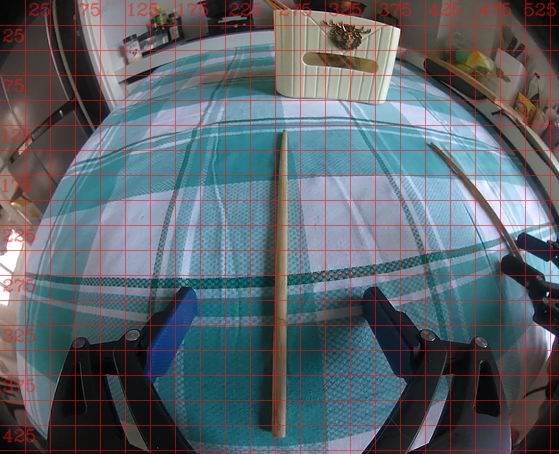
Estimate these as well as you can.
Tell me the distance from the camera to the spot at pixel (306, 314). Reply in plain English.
About 10.9 cm.
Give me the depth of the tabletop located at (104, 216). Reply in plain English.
14.9 cm or so.
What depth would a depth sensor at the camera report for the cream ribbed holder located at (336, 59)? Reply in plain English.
Somewhere near 19.6 cm.
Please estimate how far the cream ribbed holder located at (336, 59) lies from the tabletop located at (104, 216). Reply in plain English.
The distance is about 30.5 cm.
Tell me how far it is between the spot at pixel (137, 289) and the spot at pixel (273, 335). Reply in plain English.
roughly 9.1 cm
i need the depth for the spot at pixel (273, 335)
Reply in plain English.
The depth is 10.2 cm.
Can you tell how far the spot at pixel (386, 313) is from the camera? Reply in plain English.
About 8.0 cm from the camera.
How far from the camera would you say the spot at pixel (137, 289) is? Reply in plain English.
Close to 11.5 cm.
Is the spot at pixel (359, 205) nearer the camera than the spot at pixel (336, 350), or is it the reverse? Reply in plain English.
The spot at pixel (336, 350) is the nearer one.
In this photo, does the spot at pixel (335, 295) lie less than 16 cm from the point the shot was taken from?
yes
